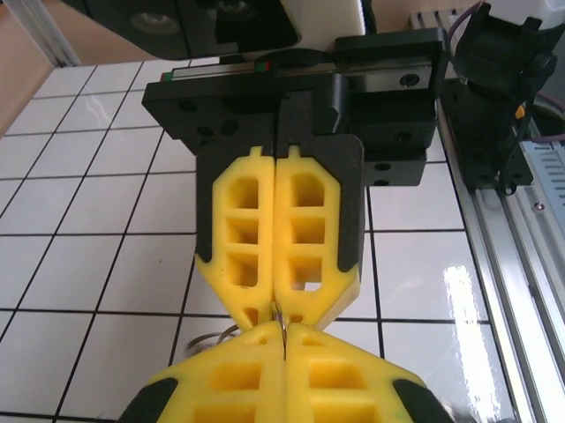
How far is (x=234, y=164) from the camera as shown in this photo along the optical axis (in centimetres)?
11.1

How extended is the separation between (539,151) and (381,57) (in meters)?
0.42

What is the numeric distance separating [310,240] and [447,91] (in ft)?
1.54

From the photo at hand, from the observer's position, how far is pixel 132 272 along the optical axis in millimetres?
400

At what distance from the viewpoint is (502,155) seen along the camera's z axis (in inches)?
15.84

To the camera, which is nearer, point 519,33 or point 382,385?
point 382,385

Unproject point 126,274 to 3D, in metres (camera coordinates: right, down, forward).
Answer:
(-0.177, 0.070, 0.400)

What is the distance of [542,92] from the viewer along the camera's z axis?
1.502ft

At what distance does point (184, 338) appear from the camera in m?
0.35

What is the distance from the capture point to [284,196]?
0.11m

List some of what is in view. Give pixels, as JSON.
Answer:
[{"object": "ring wire", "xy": [279, 317]}]

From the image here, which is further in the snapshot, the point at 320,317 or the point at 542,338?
the point at 542,338

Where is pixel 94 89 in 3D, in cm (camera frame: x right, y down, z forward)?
(-34.3, -22.9, 63.8)

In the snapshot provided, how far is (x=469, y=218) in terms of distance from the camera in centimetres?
38.1

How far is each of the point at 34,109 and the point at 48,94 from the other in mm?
43

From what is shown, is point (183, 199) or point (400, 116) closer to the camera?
point (400, 116)

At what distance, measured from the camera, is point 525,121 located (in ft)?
1.20
